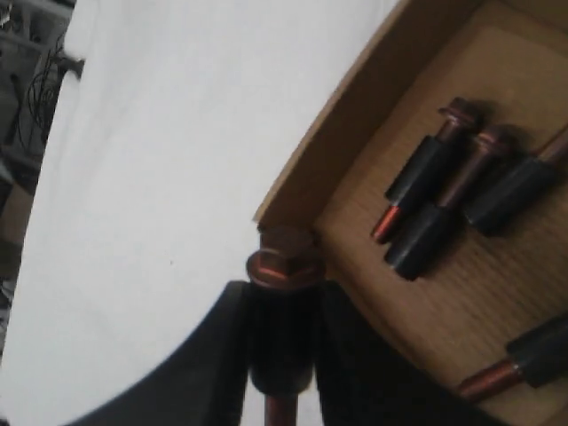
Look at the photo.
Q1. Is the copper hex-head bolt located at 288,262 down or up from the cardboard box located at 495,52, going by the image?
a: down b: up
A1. a

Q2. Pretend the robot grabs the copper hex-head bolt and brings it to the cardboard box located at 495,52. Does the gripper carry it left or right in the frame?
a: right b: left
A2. a

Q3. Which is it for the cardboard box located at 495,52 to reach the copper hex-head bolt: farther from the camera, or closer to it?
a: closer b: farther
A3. a

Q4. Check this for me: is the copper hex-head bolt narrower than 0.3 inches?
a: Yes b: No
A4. b

